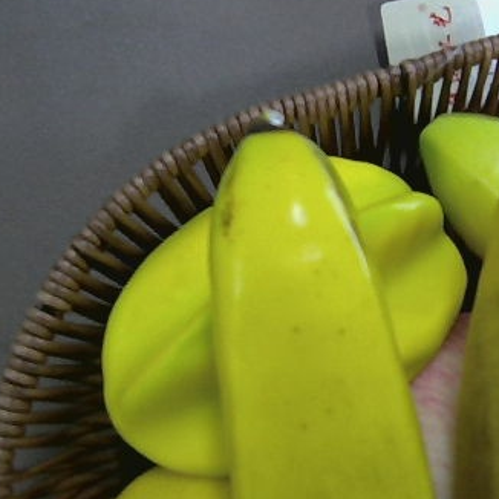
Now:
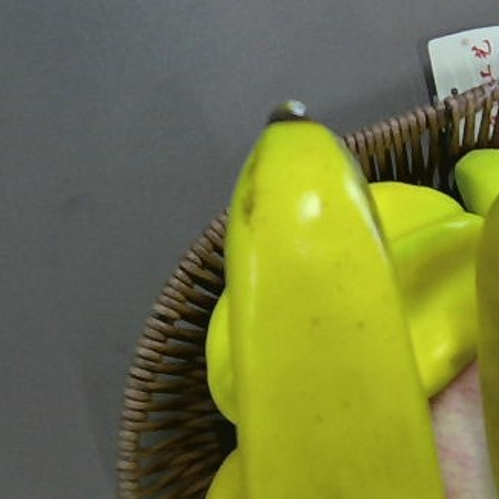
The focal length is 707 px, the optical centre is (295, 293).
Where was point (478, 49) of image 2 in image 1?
[437, 17]
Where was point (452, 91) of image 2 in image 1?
[407, 57]
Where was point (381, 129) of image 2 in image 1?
[326, 93]
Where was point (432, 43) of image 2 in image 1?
[385, 7]
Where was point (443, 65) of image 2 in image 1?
[397, 31]
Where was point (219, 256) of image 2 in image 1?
[123, 237]
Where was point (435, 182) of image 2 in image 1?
[385, 159]
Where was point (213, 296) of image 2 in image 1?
[115, 284]
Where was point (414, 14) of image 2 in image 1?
out of view
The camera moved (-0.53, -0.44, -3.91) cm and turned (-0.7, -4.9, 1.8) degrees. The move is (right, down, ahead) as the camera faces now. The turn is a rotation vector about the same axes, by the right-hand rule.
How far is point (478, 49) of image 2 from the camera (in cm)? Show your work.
Match in image 1: (437, 17)
Lens distortion: small
Corrected for the turn = (437, 17) rotated by (0.7, 4.9, -1.8) degrees = (493, -4)
Parallax in y = -4 - 49 = -53 px
Pixels from centre = -4 - 293 = -297 px
Depth = (focal length * move down - pixels from centre * move ahead) / parallax = (707 * (-0.44) - (-297) * (-3.91)) / (-53) = (-311.08 - 1161.27) / (-53) = -1472.35 / (-53) = 27.8 cm
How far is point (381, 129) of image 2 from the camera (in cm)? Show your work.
Match in image 1: (326, 93)
Lens distortion: small
Corrected for the turn = (326, 93) rotated by (0.7, 4.9, -1.8) degrees = (381, 80)
Parallax in y = 80 - 129 = -49 px
Pixels from centre = 80 - 293 = -213 px
Depth = (focal length * move down - pixels from centre * move ahead) / parallax = (707 * (-0.44) - (-213) * (-3.91)) / (-49) = (-311.08 - 832.83) / (-49) = -1143.91 / (-49) = 23.3 cm
